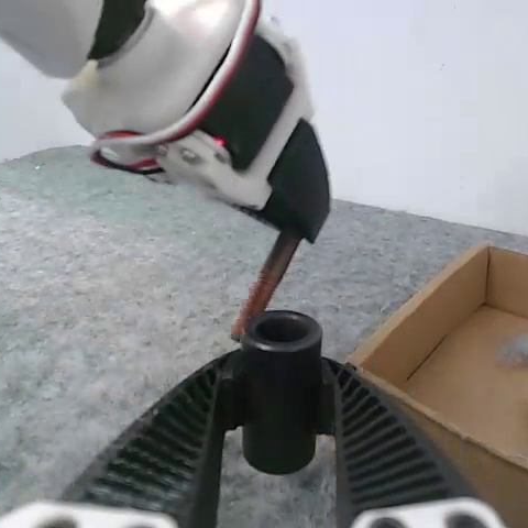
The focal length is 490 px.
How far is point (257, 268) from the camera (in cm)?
35.3
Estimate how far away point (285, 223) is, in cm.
18.6
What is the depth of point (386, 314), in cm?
30.0
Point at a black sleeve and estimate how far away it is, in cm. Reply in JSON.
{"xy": [281, 413], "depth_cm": 10.9}
